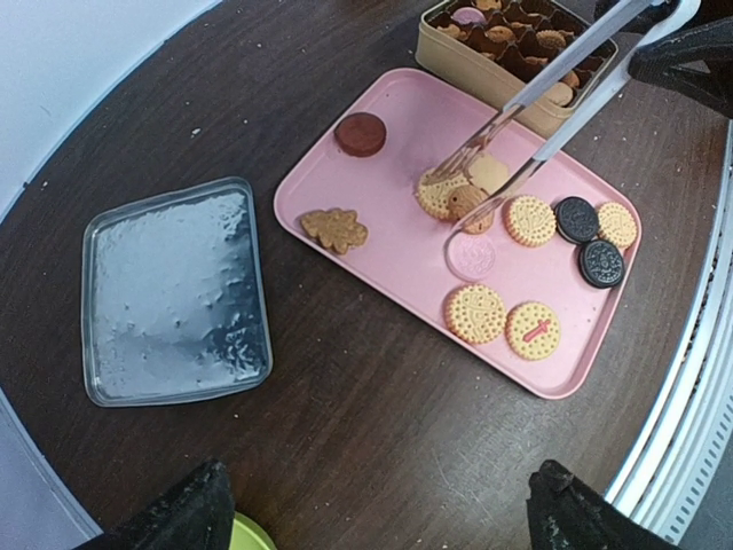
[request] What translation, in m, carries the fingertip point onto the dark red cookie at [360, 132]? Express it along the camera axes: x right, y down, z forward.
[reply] (-0.015, -0.192, 0.236)
